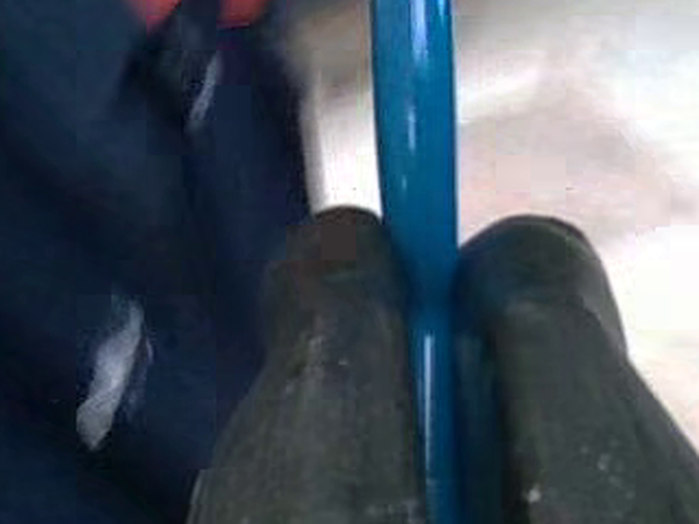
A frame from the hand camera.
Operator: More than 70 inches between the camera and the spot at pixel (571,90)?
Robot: no
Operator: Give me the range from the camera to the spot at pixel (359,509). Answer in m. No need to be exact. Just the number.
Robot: 0.06
